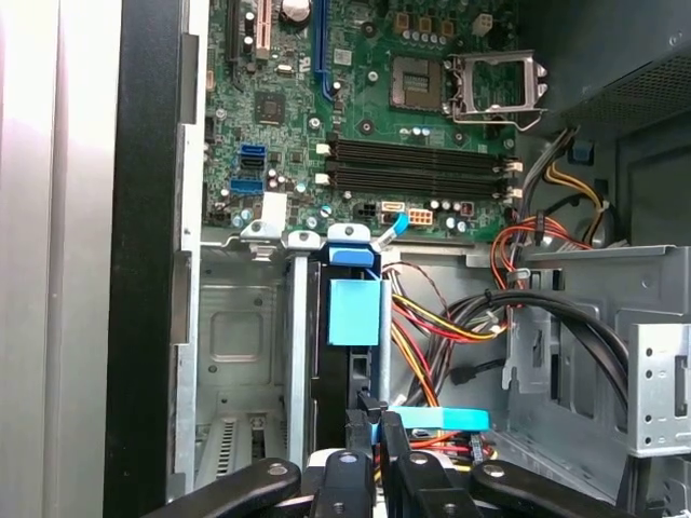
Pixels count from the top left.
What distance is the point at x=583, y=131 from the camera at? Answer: about 13.5 inches
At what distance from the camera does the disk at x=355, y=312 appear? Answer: about 6.7 inches
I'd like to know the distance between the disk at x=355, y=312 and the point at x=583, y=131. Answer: about 11.3 inches
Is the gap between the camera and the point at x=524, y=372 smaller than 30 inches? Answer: yes
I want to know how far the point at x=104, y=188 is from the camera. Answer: about 11.6 inches
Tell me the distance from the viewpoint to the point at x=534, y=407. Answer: about 12.4 inches
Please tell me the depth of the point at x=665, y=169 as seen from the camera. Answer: about 12.9 inches
